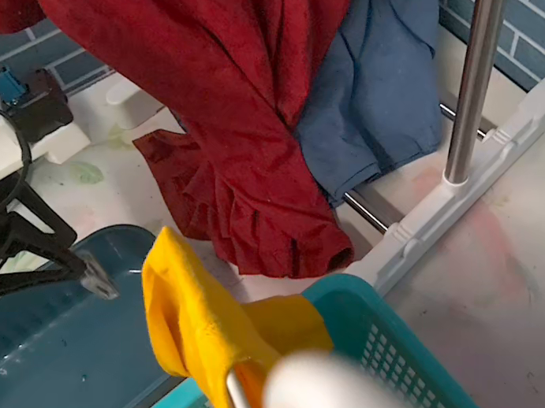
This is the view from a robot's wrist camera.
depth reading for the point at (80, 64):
75.8 centimeters.
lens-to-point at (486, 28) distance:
36.0 centimeters.
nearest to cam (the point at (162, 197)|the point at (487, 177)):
The point at (487, 177).
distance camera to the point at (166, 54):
49.4 centimeters.
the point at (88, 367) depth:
53.3 centimeters.
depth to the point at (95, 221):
62.1 centimeters.
